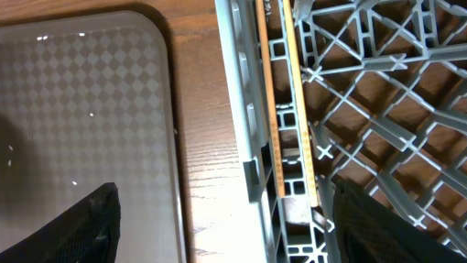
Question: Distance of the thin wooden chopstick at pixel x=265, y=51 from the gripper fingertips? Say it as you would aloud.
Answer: twenty centimetres

